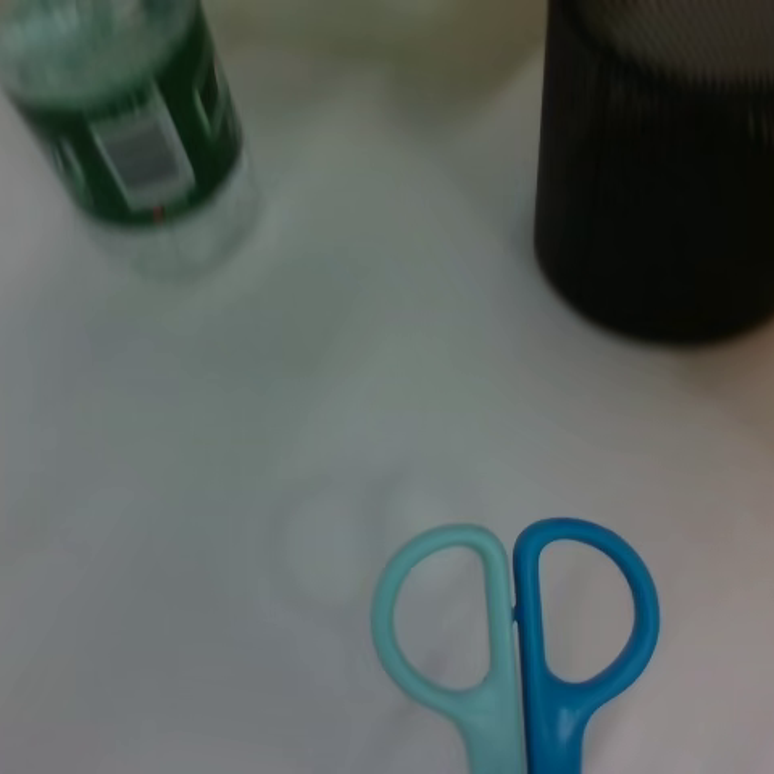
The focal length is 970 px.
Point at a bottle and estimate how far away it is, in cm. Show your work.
Location: (115, 81)
Endpoints: (48, 155), (214, 52)
Apparent span = √((214 − 48)² + (155 − 52)²) = 195 px
True span ≈ 5.4 cm
Depth = focal length × true span ÷ apparent span = 970 × 5.4 ÷ 195 = 26.9 cm
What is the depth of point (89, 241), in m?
0.337
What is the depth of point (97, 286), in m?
0.328
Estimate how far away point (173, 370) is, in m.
0.308
